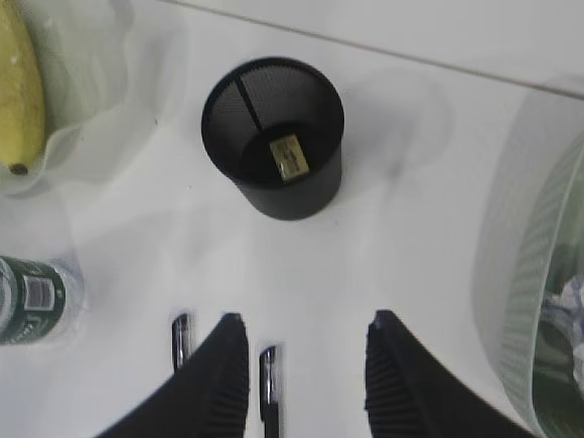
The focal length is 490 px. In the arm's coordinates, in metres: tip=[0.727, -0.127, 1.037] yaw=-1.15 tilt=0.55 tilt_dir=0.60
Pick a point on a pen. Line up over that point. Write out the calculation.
Pen: pixel (269, 405)
Spot straight below the gripper: (332, 296)
Offset right in the image ≈ -0.044 m
Offset up in the image ≈ -0.074 m
Image right, in the arm's axes = (cos(yaw), sin(yaw)) = (cos(-1.15), sin(-1.15)) = (0.408, -0.913)
Image up, in the arm's axes = (-sin(yaw), cos(yaw)) = (0.913, 0.408)
Move = offset right * image right + offset up * image up = -0.044 * (0.408, -0.913) + (-0.074) * (0.913, 0.408) = (-0.086, 0.010) m
New position = tip + move = (0.727, -0.127) + (-0.086, 0.010) = (0.641, -0.117) m
Length of the move = sqrt((-0.086)^2 + 0.010^2) = 0.087 m
Lined up already (within 0.02 m)? 0.087 >= 0.02, so no
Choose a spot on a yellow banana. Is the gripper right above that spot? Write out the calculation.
Yellow banana: pixel (14, 95)
Spot straight below the gripper: (332, 296)
Offset right in the image ≈ -0.236 m
Offset up in the image ≈ 0.150 m
Image right, in the arm's axes = (cos(yaw), sin(yaw)) = (cos(-1.15), sin(-1.15)) = (0.408, -0.913)
Image up, in the arm's axes = (-sin(yaw), cos(yaw)) = (0.913, 0.408)
Move = offset right * image right + offset up * image up = -0.236 * (0.408, -0.913) + 0.150 * (0.913, 0.408) = (0.041, 0.277) m
New position = tip + move = (0.727, -0.127) + (0.041, 0.277) = (0.768, 0.150) m
Length of the move = sqrt(0.041^2 + 0.277^2) = 0.280 m
Lined up (within 0.02 m)? 0.280 >= 0.02, so no
